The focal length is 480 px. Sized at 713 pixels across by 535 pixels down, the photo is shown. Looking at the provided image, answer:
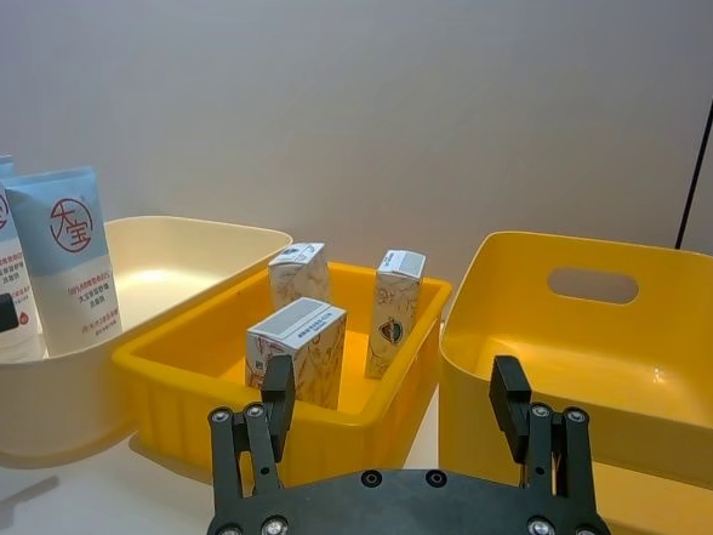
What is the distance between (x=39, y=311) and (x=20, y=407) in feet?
0.23

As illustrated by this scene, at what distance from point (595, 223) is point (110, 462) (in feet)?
1.49

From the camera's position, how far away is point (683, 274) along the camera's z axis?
0.42 meters

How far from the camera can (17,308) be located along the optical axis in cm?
39.7

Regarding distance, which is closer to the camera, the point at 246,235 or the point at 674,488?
the point at 674,488

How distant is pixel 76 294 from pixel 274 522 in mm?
289

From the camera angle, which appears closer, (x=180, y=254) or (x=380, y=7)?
(x=380, y=7)

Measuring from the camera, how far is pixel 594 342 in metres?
0.46

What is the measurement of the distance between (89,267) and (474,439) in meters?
0.29

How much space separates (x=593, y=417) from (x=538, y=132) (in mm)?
335

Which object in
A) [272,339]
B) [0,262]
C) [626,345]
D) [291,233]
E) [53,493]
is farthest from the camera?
[291,233]

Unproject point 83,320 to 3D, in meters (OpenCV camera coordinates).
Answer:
(-0.194, 0.038, 0.338)

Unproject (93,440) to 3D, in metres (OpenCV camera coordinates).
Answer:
(-0.177, 0.117, 0.319)

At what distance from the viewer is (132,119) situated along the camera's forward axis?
2.010 feet

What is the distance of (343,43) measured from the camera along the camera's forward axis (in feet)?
1.62

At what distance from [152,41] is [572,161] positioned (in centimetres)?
49.4

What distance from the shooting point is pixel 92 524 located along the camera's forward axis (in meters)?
0.27

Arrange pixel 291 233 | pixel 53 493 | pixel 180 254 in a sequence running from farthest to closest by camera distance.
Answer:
pixel 180 254
pixel 291 233
pixel 53 493

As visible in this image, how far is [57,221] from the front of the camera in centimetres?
32.2

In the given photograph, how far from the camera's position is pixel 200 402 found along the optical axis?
10.82 inches

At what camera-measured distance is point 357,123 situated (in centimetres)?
51.3

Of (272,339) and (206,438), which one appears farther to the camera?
(206,438)

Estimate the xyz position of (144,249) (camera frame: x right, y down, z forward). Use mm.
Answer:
(-278, -24, 630)
